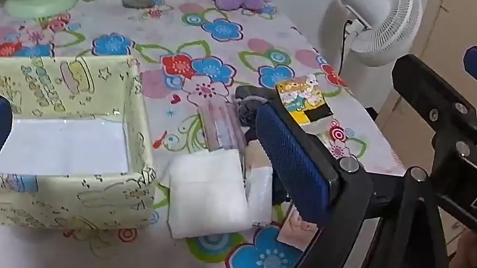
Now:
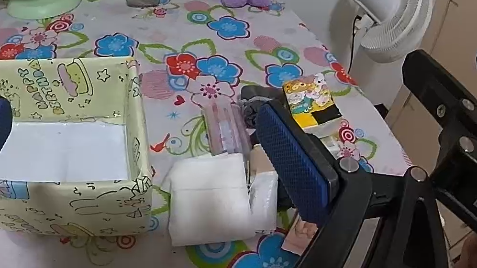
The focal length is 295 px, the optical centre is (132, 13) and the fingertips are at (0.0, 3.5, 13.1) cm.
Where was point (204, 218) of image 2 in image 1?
[202, 211]
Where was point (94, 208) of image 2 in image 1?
[100, 200]
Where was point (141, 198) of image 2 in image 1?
[146, 189]
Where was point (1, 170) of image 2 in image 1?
[5, 166]
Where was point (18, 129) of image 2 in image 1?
[19, 126]
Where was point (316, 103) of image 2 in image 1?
[308, 102]
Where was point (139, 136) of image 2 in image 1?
[143, 132]
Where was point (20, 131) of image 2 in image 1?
[21, 128]
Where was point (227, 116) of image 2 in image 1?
[223, 115]
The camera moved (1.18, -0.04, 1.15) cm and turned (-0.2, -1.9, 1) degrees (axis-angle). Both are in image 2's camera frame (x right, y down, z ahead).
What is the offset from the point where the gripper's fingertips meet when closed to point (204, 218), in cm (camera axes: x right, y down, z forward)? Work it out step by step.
Same point in image 1: (202, 211)
Lens distortion: significant, but it mostly cancels in the depth
Without the rotation = (202, 211) rotated by (0.2, 1.9, -1) degrees = (216, 210)
Shift in x = 216 - 204 = 12 px
Pixels from centre = 216 - 132 = 84 px
Depth = (focal length * move right - pixels from centre * move ahead) / shift = (295 * 1.18 - 84 * 1.15) / 12 = (348.1 - 96.6) / 12 = 251.5 / 12 = 21.0 cm
Right of the camera ≈ 6.4 cm
Down from the camera ≈ 18.2 cm
From the fingertips = (right, down, depth) - fingertips = (6.4, 18.2, 21.0) - (0.0, 3.5, 13.1) = (6.4, 14.7, 7.9) cm
Between the fingers? no
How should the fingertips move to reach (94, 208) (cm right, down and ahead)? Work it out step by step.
Same point in image 1: (100, 200)
Lens distortion: too large to triangulate
Depth ≈ 17.2 cm
Right of the camera ≈ -2.7 cm
Down from the camera ≈ 13.6 cm
From the fingertips = (right, down, depth) - fingertips = (-2.7, 13.6, 17.2) - (0.0, 3.5, 13.1) = (-2.7, 10.1, 4.1) cm
Between the fingers? no
